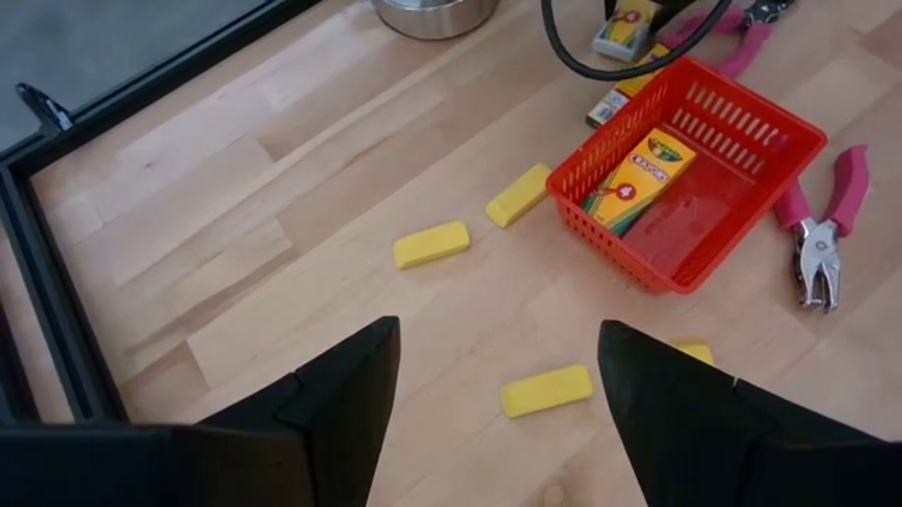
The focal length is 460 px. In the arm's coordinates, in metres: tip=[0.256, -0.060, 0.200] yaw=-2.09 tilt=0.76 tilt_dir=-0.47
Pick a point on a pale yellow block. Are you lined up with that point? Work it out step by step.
Pale yellow block: pixel (443, 240)
Spot straight below the gripper: (487, 413)
Offset right in the image: about -0.030 m
Offset up in the image: about 0.125 m
Image right, in the arm's axes = (cos(yaw), sin(yaw)) = (cos(-2.09), sin(-2.09)) = (-0.496, -0.868)
Image up, in the arm's axes = (-sin(yaw), cos(yaw)) = (0.868, -0.496)
Move = offset right * image right + offset up * image up = -0.030 * (-0.496, -0.868) + 0.125 * (0.868, -0.496) = (0.123, -0.036) m
New position = tip + move = (0.256, -0.060) + (0.123, -0.036) = (0.379, -0.096) m
Length of the move = sqrt(0.123^2 + (-0.036)^2) = 0.128 m
Lined up (within 0.02 m)? 0.128 >= 0.02, so no
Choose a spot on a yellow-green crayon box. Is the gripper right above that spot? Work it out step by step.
Yellow-green crayon box: pixel (658, 159)
Spot straight below the gripper: (487, 413)
Offset right in the image: about 0.135 m
Offset up in the image: about 0.179 m
Image right, in the arm's axes = (cos(yaw), sin(yaw)) = (cos(-2.09), sin(-2.09)) = (-0.496, -0.868)
Image up, in the arm's axes = (-sin(yaw), cos(yaw)) = (0.868, -0.496)
Move = offset right * image right + offset up * image up = 0.135 * (-0.496, -0.868) + 0.179 * (0.868, -0.496) = (0.088, -0.206) m
New position = tip + move = (0.256, -0.060) + (0.088, -0.206) = (0.344, -0.266) m
Length of the move = sqrt(0.088^2 + (-0.206)^2) = 0.224 m
Lined up (within 0.02 m)? 0.224 >= 0.02, so no
